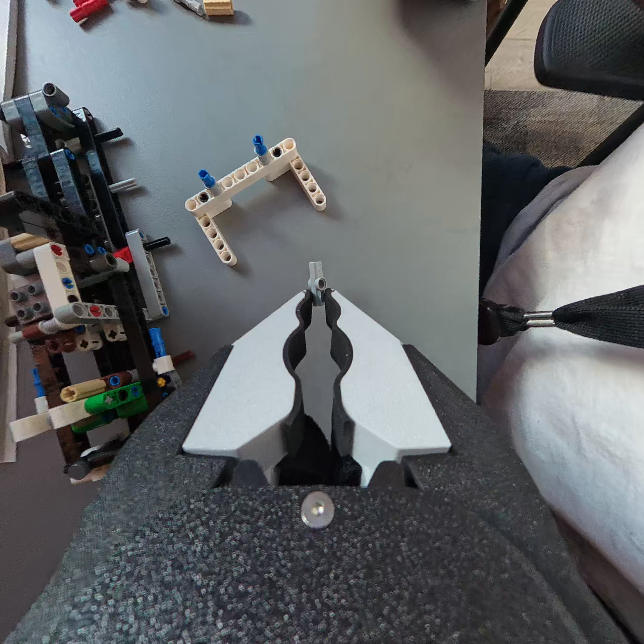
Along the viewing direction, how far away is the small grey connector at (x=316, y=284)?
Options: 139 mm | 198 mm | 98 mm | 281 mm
139 mm
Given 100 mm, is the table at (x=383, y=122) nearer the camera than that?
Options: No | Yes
No
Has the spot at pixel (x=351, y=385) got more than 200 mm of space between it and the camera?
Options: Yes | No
No
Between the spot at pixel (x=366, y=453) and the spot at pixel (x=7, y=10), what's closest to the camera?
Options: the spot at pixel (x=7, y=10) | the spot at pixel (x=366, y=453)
the spot at pixel (x=366, y=453)
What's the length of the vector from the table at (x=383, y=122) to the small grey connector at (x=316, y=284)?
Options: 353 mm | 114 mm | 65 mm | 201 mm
114 mm
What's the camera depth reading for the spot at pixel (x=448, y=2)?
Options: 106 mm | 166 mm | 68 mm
166 mm
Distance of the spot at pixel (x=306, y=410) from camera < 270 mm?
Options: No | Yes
Yes
